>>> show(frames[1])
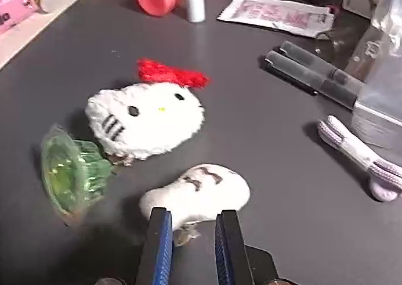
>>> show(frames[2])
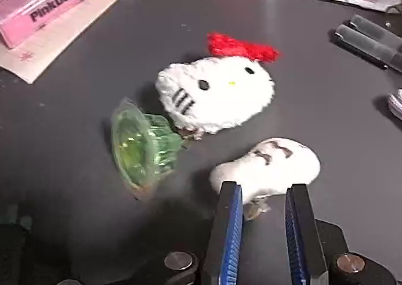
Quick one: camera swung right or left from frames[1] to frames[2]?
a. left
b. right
a. left

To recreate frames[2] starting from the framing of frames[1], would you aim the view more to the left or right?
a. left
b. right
a. left

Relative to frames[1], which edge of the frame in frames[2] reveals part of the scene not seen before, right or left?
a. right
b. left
b. left

